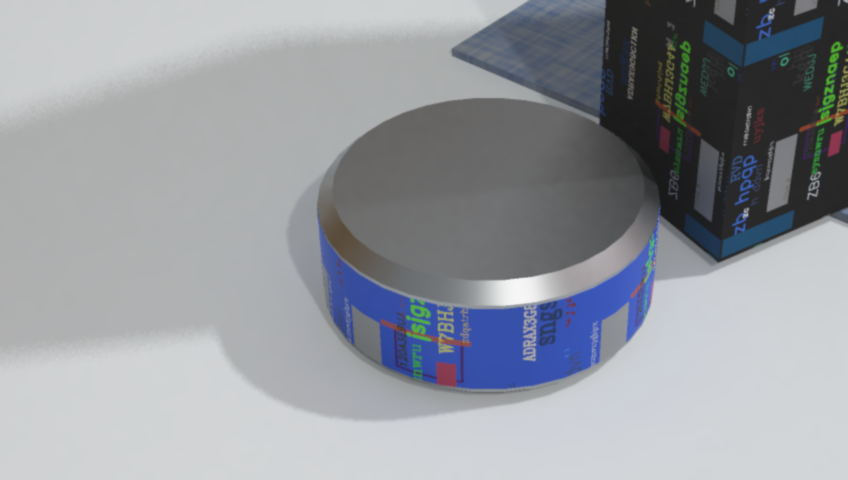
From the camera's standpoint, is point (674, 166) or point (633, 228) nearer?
point (633, 228)

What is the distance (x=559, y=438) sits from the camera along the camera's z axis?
1.162 feet

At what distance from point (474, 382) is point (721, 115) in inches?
3.55

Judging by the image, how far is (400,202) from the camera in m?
0.370

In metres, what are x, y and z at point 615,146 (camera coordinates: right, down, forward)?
(0.049, -0.024, 0.386)

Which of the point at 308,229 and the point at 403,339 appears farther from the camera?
the point at 308,229

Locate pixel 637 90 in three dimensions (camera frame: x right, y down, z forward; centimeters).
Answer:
(5.7, -4.0, 40.4)

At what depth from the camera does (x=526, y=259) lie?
0.351 metres

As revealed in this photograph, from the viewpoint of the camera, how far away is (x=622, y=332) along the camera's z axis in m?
0.369

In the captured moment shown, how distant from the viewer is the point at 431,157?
385 mm

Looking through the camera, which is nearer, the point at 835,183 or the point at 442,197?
the point at 442,197

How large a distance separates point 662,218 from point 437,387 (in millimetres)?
91

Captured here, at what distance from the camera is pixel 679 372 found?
14.60 inches

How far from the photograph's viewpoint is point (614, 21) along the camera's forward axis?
0.402m

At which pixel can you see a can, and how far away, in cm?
[488,244], 35.6 cm

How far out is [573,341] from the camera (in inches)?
14.06

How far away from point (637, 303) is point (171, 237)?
0.434ft

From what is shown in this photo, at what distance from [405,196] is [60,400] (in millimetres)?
97
